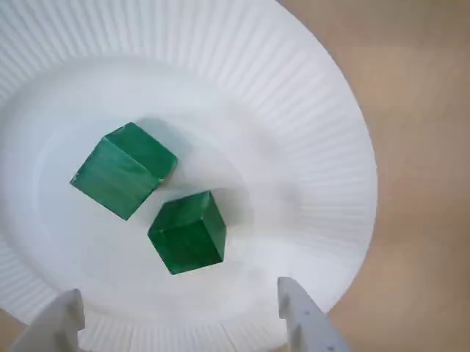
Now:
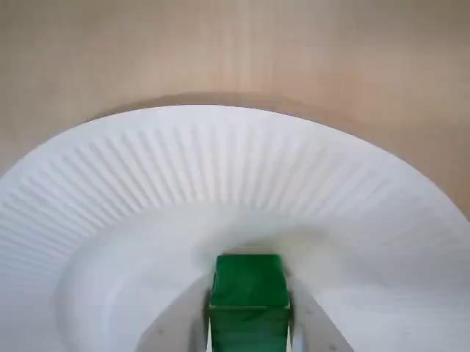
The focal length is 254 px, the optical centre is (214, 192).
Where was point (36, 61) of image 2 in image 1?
out of view
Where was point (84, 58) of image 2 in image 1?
out of view
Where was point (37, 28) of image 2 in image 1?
out of view
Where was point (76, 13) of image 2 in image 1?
out of view
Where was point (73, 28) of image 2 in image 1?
out of view
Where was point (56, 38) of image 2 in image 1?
out of view
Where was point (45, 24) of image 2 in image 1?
out of view
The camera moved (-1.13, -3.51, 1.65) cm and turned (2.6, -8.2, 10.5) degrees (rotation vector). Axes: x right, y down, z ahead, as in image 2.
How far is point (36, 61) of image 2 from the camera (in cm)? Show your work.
Same point in image 1: out of view, so can't triangulate
Depth ≈ 9.3 cm
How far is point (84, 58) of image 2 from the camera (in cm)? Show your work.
Same point in image 1: out of view, so can't triangulate
Depth ≈ 9.1 cm
